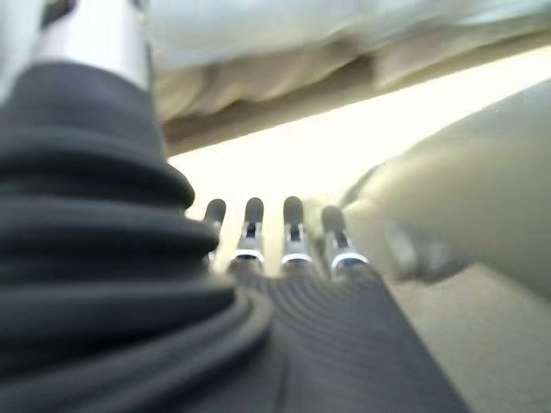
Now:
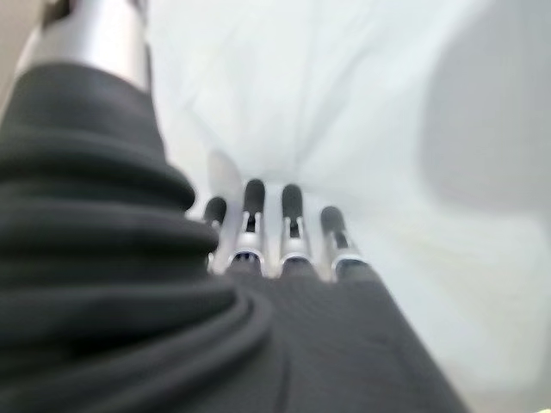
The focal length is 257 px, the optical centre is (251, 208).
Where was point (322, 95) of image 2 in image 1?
out of view
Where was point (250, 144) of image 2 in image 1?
out of view
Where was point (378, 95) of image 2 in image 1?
out of view
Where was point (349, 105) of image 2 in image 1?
out of view
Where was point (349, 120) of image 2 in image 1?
out of view
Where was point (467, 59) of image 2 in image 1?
out of view
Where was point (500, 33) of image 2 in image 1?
out of view
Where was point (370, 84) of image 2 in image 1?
out of view
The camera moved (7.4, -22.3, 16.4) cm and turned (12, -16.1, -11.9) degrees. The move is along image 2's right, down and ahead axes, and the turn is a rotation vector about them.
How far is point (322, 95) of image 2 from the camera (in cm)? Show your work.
Match in image 1: out of view, so can't triangulate
Estimated depth ~ 12.6 cm
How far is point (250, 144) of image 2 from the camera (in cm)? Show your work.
Match in image 1: out of view, so can't triangulate
Estimated depth ~ 13.9 cm
